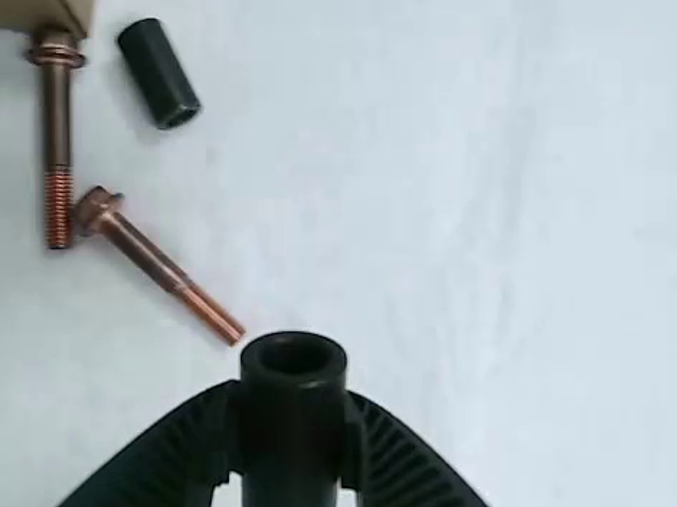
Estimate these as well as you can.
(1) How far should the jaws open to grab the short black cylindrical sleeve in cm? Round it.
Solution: 2cm
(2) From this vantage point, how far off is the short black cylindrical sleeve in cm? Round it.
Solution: 22cm
